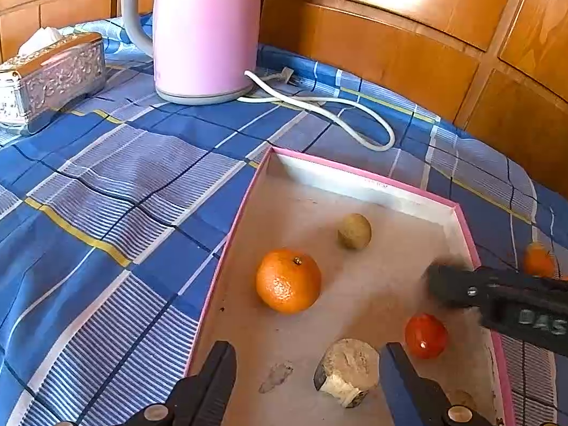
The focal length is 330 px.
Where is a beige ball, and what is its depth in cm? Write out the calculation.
Position in the image: (355, 230)
Edges: (354, 213), (354, 249)
Size in the image = 249 - 213 = 36 px
Real size ≈ 2.8 cm
Depth = focal length × real size / size in the image = 330 × 2.8 / 36 = 25.7 cm
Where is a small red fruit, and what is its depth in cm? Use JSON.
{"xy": [426, 337], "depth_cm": 19.4}
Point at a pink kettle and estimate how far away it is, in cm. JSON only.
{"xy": [202, 45], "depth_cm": 32.4}
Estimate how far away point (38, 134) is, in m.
0.294
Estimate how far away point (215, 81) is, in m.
0.363
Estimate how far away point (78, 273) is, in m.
0.189
